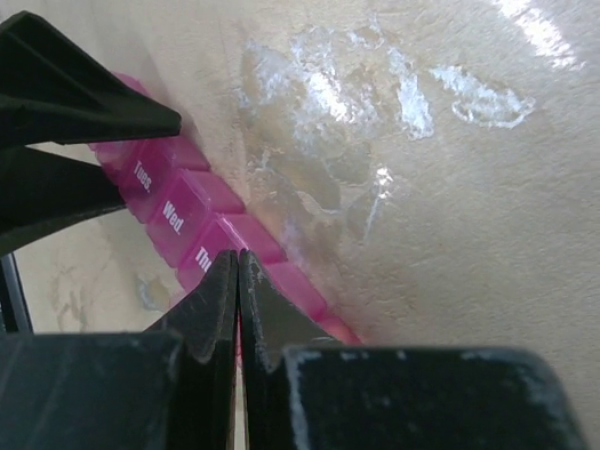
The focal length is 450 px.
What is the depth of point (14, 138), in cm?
15.2
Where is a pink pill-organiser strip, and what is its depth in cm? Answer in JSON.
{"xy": [194, 218], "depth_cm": 18.7}
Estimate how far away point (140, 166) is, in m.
0.21
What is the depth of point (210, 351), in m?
0.07
